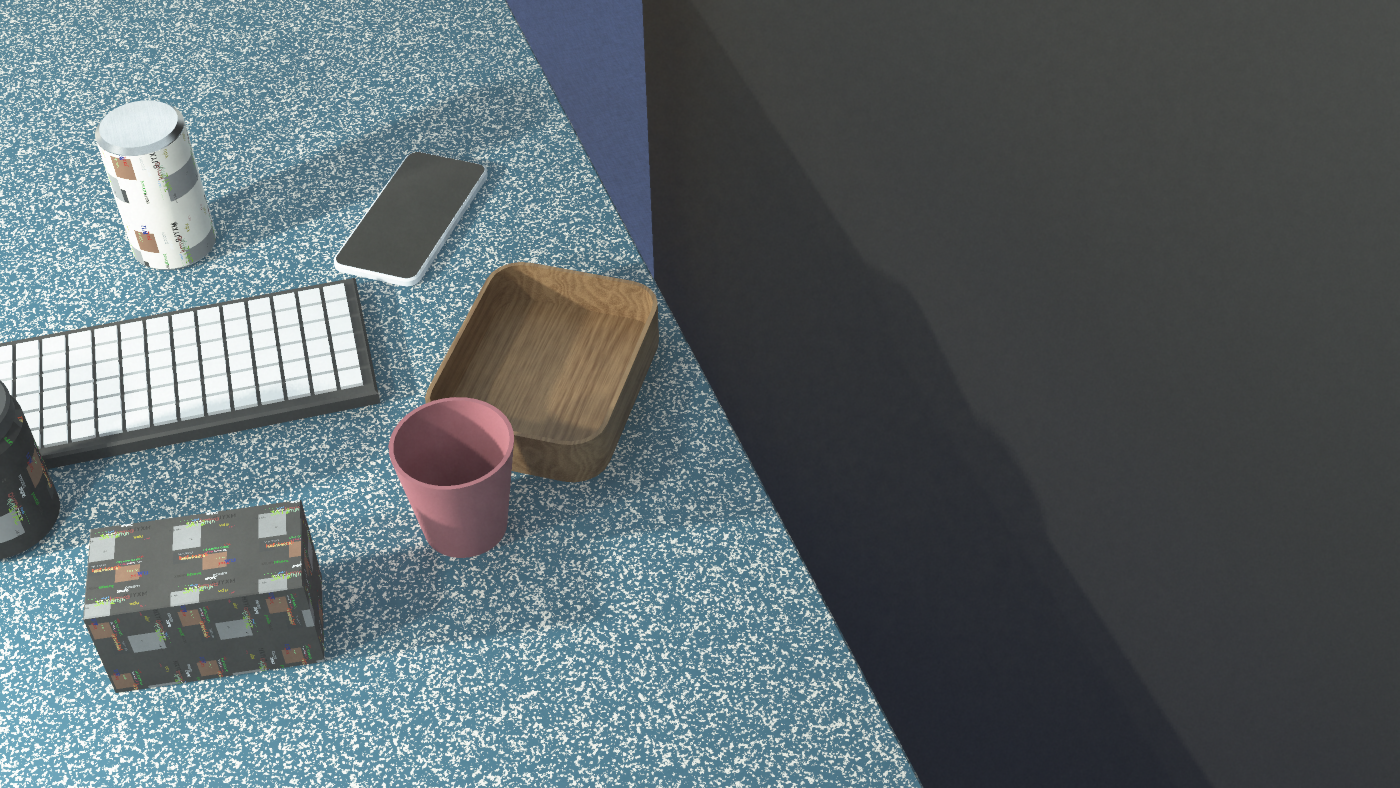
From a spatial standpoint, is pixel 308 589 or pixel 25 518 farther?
pixel 25 518

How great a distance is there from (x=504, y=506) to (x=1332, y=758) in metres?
0.534

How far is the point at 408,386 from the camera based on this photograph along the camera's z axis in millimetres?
1292

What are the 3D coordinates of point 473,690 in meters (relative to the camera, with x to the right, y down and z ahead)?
(-0.143, 0.187, 1.105)

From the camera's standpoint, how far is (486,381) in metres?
1.290

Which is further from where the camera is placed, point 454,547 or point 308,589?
point 454,547

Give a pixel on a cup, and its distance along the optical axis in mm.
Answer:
(456, 458), 1194 mm

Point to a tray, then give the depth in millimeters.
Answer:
[555,363], 1303 millimeters

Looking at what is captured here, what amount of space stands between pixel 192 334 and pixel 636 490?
1.196 feet

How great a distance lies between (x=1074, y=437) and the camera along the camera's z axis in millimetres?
1199

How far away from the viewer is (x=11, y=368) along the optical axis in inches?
50.66

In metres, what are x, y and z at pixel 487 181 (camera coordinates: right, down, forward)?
(-0.177, -0.177, 1.457)

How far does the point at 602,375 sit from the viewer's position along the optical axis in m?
1.293

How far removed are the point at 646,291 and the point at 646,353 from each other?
0.051 metres

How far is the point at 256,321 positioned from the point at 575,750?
44.8 cm

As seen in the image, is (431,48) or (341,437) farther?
(431,48)

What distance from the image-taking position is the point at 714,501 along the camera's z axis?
1211mm

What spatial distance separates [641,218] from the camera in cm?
266.4

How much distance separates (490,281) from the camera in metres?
1.314
